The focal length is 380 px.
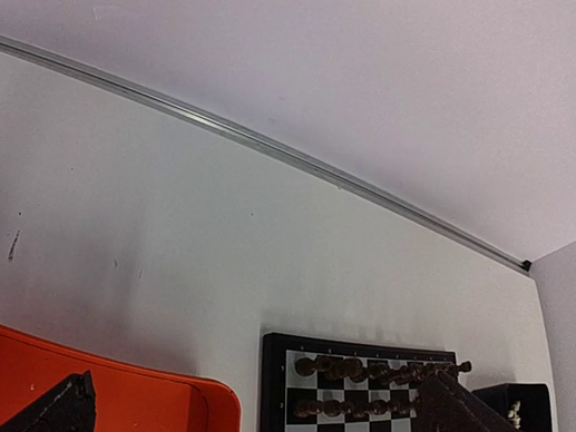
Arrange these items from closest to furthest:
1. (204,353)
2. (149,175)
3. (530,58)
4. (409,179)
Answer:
1. (204,353)
2. (149,175)
3. (530,58)
4. (409,179)

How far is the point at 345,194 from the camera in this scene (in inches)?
18.76

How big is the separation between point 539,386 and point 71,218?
685 mm

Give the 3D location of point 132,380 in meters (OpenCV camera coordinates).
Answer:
(-0.109, 0.118, 0.237)

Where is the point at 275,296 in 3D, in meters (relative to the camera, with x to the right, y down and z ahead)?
(-0.011, 0.075, 0.347)

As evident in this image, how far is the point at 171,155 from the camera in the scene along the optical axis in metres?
0.350

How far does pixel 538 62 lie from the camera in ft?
1.151

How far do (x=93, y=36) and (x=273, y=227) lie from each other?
27.7cm

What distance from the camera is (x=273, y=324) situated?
332 millimetres

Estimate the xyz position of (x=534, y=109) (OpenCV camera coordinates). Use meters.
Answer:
(0.324, -0.135, 0.412)

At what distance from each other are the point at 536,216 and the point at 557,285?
0.245m

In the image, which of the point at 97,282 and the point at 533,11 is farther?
the point at 533,11

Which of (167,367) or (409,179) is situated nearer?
(167,367)

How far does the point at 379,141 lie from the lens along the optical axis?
1.556 feet

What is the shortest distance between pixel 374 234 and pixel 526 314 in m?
0.466

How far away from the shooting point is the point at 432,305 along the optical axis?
1.586 feet

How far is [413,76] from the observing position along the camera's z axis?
0.383 m

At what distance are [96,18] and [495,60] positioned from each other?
426 millimetres

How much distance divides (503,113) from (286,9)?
0.301 m

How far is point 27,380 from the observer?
0.637ft

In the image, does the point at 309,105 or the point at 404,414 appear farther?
the point at 309,105

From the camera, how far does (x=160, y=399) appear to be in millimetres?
243

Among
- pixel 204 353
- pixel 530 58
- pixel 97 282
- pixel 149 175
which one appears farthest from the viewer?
pixel 530 58
